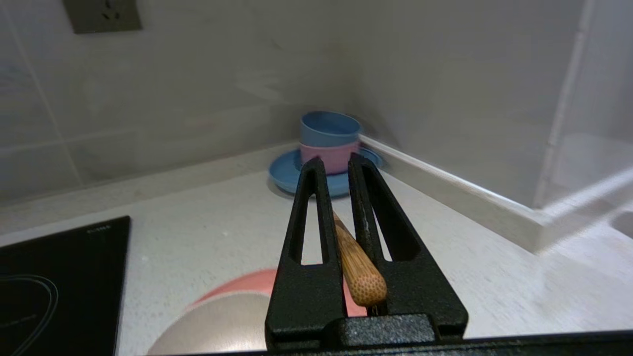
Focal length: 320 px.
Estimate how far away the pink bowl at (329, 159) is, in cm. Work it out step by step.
Physical span ≈ 4.3 cm
Opposite edges: (329, 147), (331, 173)
Span in the image = √((331 - 329)² + (173 - 147)²) = 26 px
Distance from the camera = focal length × physical span / span in the image = 320 × 4.3 / 26 = 52.9 cm
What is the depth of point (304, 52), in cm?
59.5
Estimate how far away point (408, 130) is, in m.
0.515
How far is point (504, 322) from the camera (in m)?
0.274
